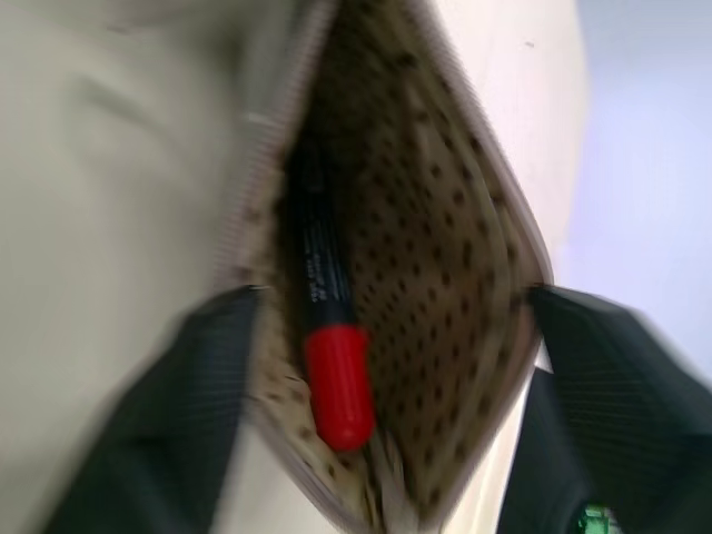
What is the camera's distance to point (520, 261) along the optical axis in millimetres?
110

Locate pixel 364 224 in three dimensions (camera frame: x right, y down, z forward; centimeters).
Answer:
(0.5, -1.7, 17.3)

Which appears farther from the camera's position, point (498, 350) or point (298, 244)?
point (298, 244)

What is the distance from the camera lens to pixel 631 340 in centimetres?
7.0

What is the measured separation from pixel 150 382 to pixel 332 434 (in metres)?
0.077

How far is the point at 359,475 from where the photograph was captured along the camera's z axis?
0.135 meters

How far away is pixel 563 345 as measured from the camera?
84 millimetres

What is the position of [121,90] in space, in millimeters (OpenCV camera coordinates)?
(-71, -55, 134)

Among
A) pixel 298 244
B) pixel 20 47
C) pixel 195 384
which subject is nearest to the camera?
pixel 195 384

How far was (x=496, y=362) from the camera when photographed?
0.119 metres

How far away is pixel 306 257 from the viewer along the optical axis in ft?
0.505

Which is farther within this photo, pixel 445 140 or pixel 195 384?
pixel 445 140

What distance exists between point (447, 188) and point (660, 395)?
0.250ft

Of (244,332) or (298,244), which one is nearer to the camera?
(244,332)

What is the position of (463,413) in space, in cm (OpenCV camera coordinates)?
(3.3, 4.3, 12.9)

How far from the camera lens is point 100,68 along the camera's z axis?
129 mm

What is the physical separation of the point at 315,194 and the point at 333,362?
0.070m

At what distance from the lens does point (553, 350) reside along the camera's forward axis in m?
0.089

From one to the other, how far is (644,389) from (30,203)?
0.471ft

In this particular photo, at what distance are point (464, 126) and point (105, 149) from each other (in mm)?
105

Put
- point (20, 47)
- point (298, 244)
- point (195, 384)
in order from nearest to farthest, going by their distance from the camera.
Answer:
point (195, 384)
point (20, 47)
point (298, 244)

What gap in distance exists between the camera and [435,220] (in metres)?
0.137
